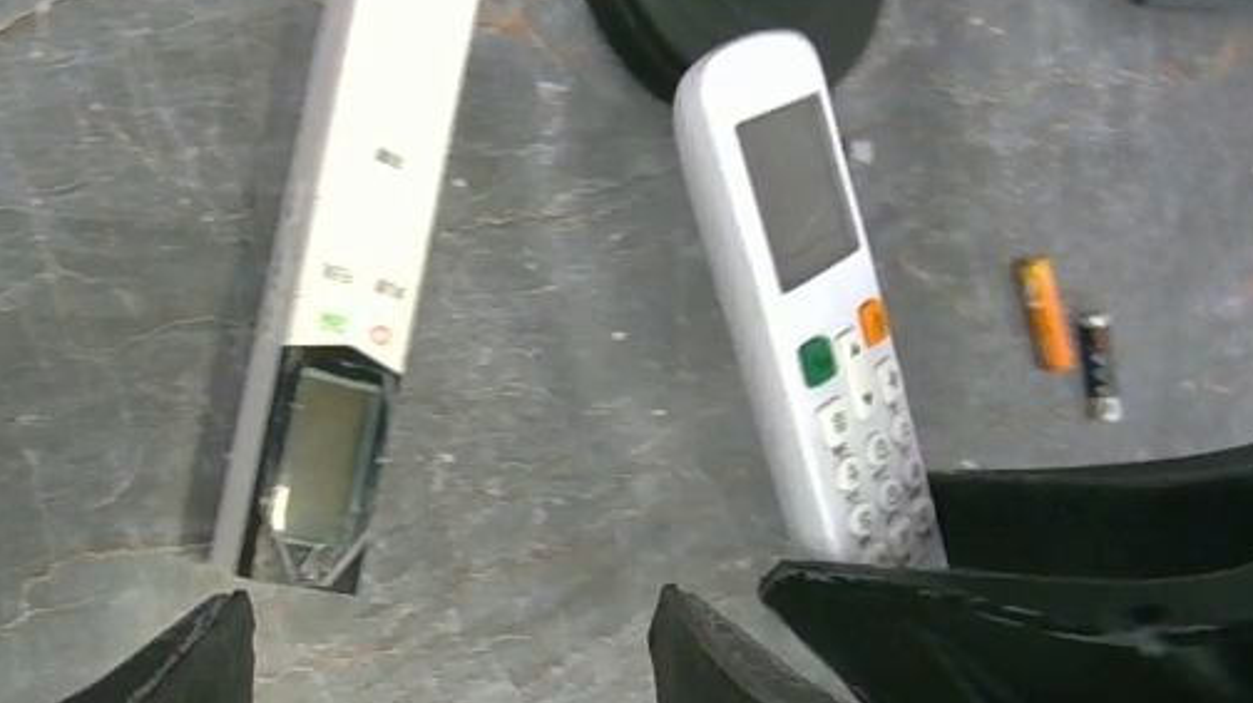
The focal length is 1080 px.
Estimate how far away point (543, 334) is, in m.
0.289
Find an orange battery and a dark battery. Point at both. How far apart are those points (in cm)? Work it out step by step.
Orange battery: at (1035, 272), depth ≈ 38.1 cm
Dark battery: at (1092, 329), depth ≈ 40.4 cm
Gap across the image ≈ 3.8 cm
Depth gap = 40.4 - 38.1 = 2.3 cm
Straight-line distance = √(gap across the image² + depth gap²) = √(3.8² + 2.3²) = 4.4 cm
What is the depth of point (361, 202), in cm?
23.4
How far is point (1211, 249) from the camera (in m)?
0.452
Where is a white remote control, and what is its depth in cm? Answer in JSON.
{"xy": [771, 192], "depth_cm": 22.2}
